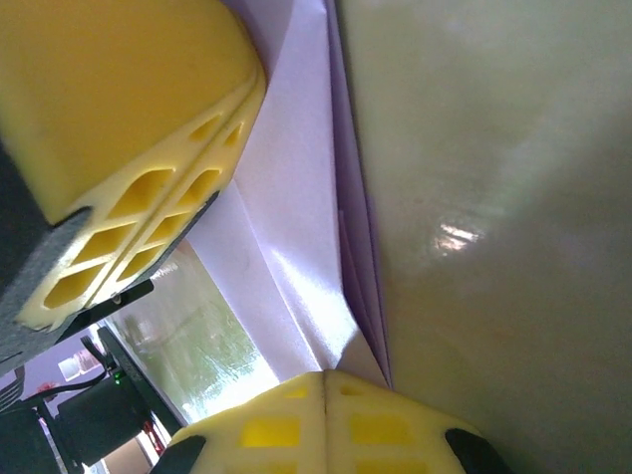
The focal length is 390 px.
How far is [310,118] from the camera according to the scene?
2.54 inches

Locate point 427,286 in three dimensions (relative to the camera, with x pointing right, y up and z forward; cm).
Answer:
(1.7, -0.8, 6.1)

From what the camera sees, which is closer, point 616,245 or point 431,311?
point 616,245

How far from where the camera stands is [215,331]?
0.147 m

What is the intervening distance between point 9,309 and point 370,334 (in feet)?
0.192

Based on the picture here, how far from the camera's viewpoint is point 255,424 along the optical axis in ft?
0.230

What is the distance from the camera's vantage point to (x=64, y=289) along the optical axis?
0.068 metres

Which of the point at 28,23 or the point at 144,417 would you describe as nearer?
the point at 28,23

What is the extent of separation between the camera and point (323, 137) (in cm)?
6.4

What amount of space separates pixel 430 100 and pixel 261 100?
33 mm

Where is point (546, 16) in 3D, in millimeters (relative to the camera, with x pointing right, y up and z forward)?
(22, 21, 37)

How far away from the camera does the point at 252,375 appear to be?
136 millimetres

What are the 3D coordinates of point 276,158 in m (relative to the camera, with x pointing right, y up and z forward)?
(-0.008, 0.015, 0.075)

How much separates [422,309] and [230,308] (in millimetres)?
78

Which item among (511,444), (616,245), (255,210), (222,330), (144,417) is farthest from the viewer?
(144,417)

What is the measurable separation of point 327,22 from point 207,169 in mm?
35

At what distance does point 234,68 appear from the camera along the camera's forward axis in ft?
0.197

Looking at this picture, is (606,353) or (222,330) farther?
(222,330)

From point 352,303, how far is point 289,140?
1.31 inches

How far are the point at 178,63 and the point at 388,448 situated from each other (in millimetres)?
65

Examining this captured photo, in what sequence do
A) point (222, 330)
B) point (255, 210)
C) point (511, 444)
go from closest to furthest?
point (511, 444), point (255, 210), point (222, 330)

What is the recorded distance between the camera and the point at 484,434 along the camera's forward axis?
63 mm

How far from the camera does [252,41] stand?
0.220ft
